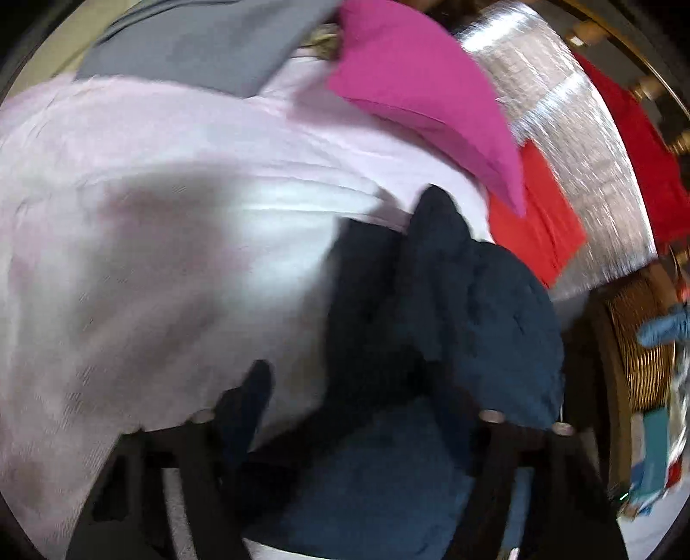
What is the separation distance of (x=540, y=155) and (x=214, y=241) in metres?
0.895

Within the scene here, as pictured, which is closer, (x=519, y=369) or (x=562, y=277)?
(x=519, y=369)

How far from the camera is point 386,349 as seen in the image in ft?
0.473

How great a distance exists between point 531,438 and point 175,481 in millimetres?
155

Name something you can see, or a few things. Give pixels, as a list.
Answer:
- silver quilted foil sheet (560, 129)
- grey cloth (202, 43)

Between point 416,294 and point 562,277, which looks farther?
point 562,277

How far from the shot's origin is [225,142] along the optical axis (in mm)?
202

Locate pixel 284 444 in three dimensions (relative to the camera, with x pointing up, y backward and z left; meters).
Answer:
(-0.084, -0.131, 0.034)

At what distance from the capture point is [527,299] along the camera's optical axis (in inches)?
10.05

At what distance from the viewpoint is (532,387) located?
21.8 cm

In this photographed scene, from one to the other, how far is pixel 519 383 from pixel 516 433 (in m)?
0.188

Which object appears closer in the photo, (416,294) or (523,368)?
(416,294)

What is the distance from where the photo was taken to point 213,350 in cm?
13.1

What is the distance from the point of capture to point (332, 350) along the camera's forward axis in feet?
0.559

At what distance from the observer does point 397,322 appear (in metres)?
0.152

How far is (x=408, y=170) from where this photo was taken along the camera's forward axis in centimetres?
36.3

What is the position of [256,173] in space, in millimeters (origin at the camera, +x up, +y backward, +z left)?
(105, -199, 74)

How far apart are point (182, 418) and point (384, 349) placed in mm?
116
